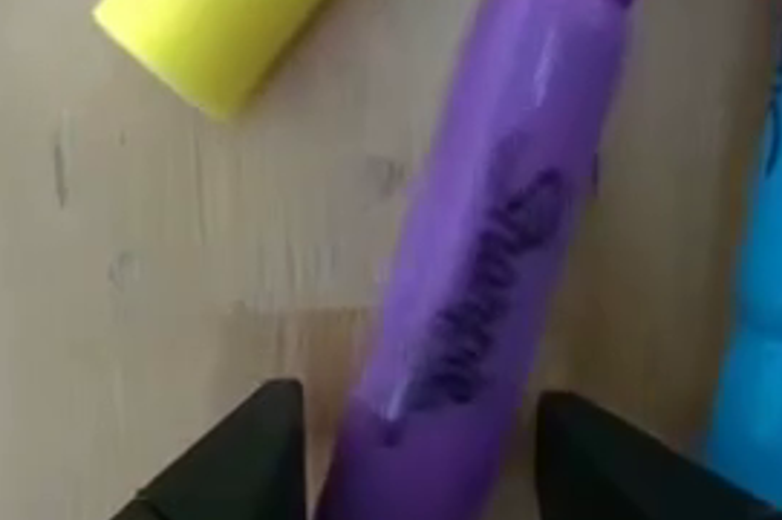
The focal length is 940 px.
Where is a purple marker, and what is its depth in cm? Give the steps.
Position in the image: (468, 287)
Endpoints: (402, 232), (554, 279)
Apparent span = √((554 - 402)² + (279 - 232)²) = 159 px
True span ≈ 1.6 cm
Depth = focal length · true span / apparent span = 940 · 1.6 / 159 = 9.5 cm
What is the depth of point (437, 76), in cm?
10.9
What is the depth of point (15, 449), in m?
0.115
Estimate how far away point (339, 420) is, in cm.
11.1
